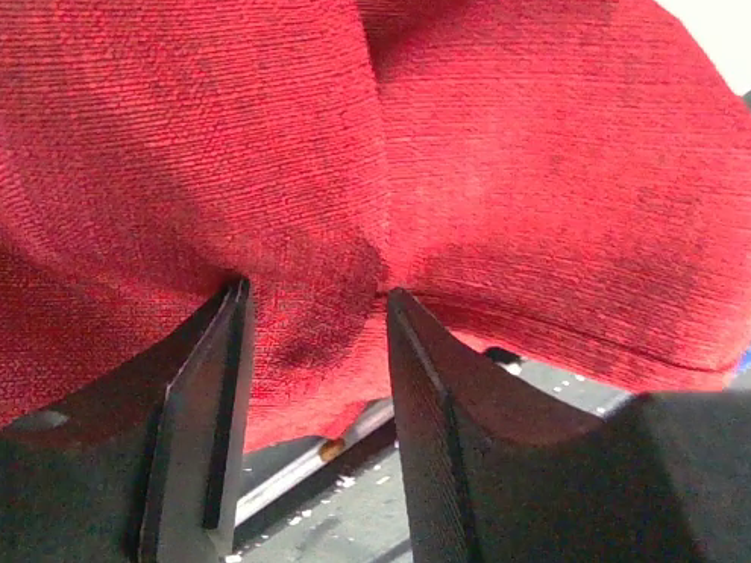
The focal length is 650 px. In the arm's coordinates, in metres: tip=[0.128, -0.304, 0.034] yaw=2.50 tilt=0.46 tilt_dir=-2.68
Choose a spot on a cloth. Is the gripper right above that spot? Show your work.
Cloth: at (126, 69)
Spot straight below the gripper: (315, 294)
Error right in the image ≈ -0.034 m
Error up in the image ≈ 0.054 m
Image right, in the arm's axes = (cos(yaw), sin(yaw)) = (cos(2.50), sin(2.50)) = (-0.801, 0.598)
Image up, in the arm's axes = (-sin(yaw), cos(yaw)) = (-0.598, -0.801)
Move = error right × image right + error up × image up = -0.034 × (-0.801, 0.598) + 0.054 × (-0.598, -0.801) = (-0.005, -0.064) m
New position = tip + move = (0.128, -0.304) + (-0.005, -0.064) = (0.123, -0.368) m
Length of the move = √((-0.005)² + (-0.064)²) = 0.064 m
Lined up (within 0.02 m)? 0.064 ≥ 0.02, so no
